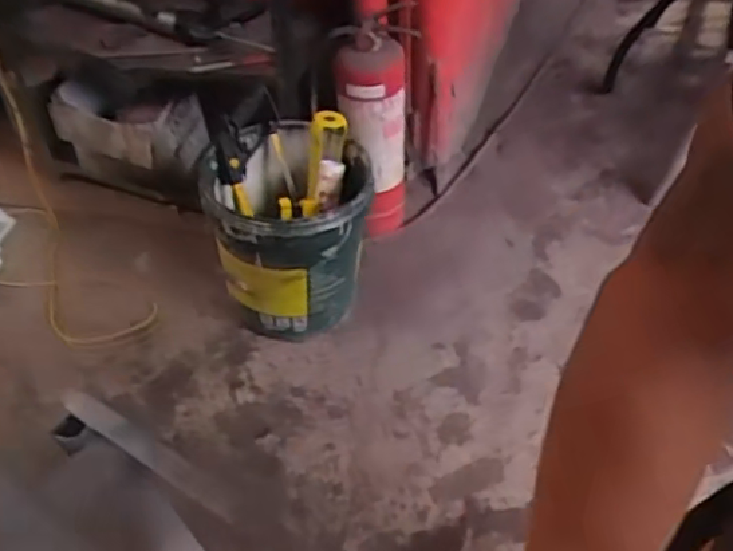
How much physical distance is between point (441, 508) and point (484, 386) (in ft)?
0.855

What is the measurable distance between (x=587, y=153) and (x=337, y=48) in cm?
70.5

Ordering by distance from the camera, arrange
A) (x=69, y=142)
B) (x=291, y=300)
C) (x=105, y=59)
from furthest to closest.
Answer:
(x=69, y=142) → (x=105, y=59) → (x=291, y=300)

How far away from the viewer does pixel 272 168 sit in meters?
1.419

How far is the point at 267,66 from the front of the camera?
4.756 ft

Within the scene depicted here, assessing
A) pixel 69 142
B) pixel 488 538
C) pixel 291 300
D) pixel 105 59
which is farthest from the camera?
pixel 69 142

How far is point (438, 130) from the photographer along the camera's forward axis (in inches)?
67.20

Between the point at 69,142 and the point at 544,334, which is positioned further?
the point at 69,142

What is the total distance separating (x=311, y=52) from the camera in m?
1.414

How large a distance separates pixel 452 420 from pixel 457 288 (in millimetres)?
296

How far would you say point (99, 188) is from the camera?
169.9cm

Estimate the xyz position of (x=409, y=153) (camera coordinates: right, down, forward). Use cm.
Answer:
(9.4, -26.9, 168.0)

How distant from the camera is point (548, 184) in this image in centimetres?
169.6

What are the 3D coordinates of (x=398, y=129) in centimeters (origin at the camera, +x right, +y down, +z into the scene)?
(6.2, -28.3, 147.8)

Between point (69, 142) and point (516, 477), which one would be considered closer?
point (516, 477)

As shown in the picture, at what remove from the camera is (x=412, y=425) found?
1302 millimetres

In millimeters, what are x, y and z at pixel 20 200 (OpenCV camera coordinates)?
(-790, -171, 1716)

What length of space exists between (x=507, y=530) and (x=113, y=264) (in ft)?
3.055

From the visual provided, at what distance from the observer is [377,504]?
3.874ft

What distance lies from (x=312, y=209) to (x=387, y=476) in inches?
19.26

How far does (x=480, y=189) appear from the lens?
66.85 inches

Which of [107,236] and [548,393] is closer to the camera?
[548,393]

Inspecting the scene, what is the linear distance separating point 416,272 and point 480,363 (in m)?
0.238
